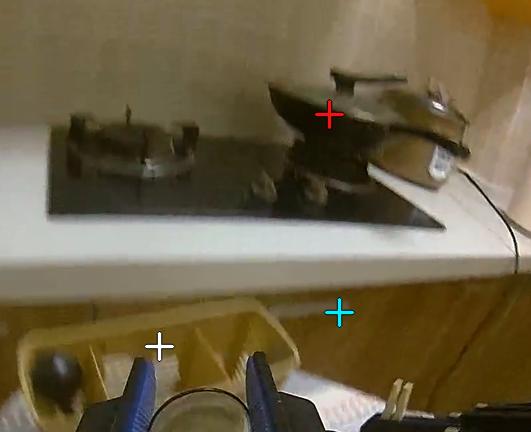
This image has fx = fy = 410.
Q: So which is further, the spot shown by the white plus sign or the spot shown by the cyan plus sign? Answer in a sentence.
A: Between the spot shown by the cyan plus sign and the spot shown by the white plus sign, the one that lies farther from the camera is the spot shown by the cyan plus sign.
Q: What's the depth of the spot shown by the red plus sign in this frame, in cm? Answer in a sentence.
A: The spot shown by the red plus sign appears at a camera distance of 73.5 cm.
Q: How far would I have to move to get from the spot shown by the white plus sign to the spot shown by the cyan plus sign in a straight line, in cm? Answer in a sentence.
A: The distance from the spot shown by the white plus sign to the spot shown by the cyan plus sign is 39.8 cm.
